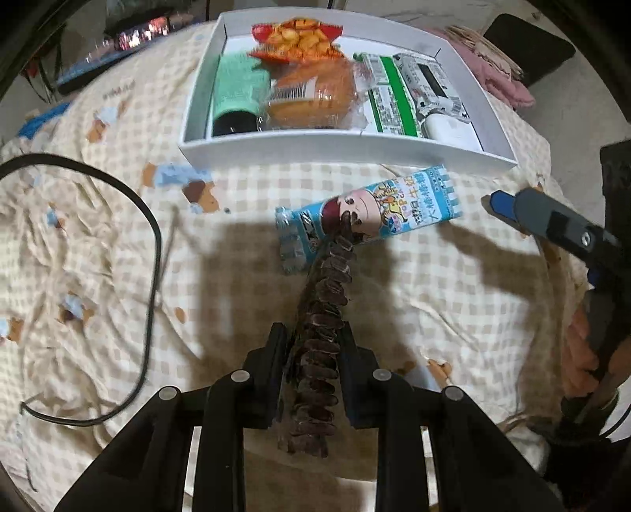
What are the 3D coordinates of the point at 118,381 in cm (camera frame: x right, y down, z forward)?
(-11.9, 7.0, 10.4)

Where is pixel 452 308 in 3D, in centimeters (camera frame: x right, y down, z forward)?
(9.8, 2.7, 14.3)

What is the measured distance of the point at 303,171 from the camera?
152 millimetres

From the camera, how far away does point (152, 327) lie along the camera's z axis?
0.120 meters

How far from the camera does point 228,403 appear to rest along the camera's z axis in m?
0.063

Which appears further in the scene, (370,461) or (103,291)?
(103,291)

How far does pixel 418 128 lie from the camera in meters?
0.157

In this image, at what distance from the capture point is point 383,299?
0.139 metres

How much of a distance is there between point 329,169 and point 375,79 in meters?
0.105

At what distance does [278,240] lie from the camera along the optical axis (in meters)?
0.140

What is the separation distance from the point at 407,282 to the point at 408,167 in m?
0.087

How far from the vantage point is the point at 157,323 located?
0.122 meters

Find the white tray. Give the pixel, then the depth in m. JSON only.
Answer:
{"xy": [347, 147], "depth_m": 0.136}

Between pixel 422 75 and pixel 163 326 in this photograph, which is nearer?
pixel 163 326

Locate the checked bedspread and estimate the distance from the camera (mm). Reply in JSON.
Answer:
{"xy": [236, 244], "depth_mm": 137}

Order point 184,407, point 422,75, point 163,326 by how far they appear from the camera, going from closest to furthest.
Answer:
point 184,407 < point 163,326 < point 422,75

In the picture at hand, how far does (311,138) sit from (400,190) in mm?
65

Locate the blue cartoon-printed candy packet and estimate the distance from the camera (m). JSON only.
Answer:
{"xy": [375, 205], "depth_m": 0.142}

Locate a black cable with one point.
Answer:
(157, 253)

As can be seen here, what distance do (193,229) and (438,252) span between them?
0.161 m

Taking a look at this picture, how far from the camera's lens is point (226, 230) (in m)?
0.139
